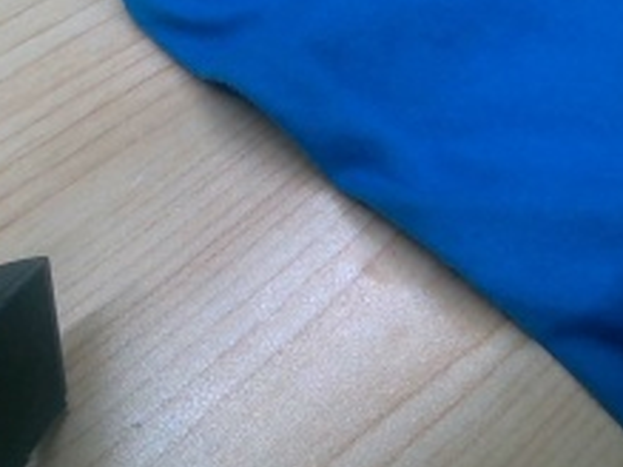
Query: i need the depth for the surface at column 354, row 24
Result: 0.125 metres
Query: How much distance lies between the surface at column 516, row 112 and the surface at column 129, row 289, point to point?
Result: 0.079 metres
Query: How far from the camera would you say the surface at column 524, row 232 is?
Result: 0.096 metres
Query: How far away from the viewer does the surface at column 516, row 112 sit?
Result: 0.121 metres
Query: Is the surface at column 140, row 21 farther from the camera than the surface at column 129, row 289, or is it the other way around?
Result: The surface at column 140, row 21
Query: Determine the distance from the surface at column 354, row 24 to the surface at column 277, row 75.
Result: 0.020 metres
Query: Estimate how far from the lens the surface at column 277, row 75 is.
Result: 0.120 metres
Query: Let me know the depth of the surface at column 118, row 180.
Result: 0.114 metres
